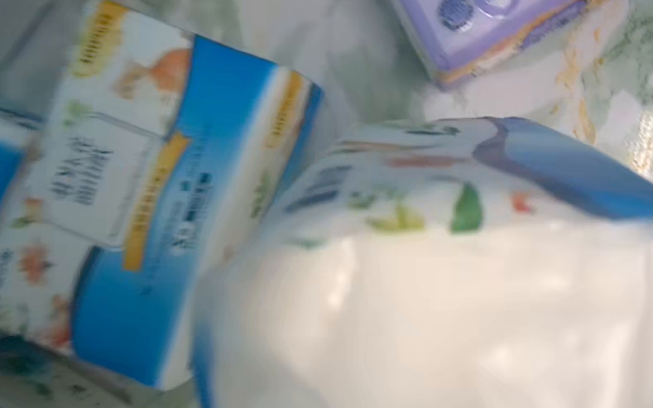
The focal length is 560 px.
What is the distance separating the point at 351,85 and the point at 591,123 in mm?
127

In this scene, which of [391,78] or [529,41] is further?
[391,78]

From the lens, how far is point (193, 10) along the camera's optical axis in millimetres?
306

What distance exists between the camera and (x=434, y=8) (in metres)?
0.222

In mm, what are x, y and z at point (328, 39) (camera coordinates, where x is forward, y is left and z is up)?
(292, -3, 82)

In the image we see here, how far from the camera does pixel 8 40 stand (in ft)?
1.068

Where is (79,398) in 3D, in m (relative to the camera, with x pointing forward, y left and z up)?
(0.307, 0.111, -0.084)

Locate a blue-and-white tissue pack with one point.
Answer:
(473, 363)

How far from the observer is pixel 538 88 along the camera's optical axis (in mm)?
270

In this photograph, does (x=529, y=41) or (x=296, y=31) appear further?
(x=296, y=31)

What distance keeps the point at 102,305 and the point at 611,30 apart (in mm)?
263

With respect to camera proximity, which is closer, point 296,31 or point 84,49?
point 84,49

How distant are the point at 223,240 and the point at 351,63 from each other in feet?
0.357

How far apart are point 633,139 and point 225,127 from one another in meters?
0.199

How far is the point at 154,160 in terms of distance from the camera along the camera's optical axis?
0.793 ft

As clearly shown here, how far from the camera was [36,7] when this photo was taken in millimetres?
323

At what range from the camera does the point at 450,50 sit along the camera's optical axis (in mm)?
223

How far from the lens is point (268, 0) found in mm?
298
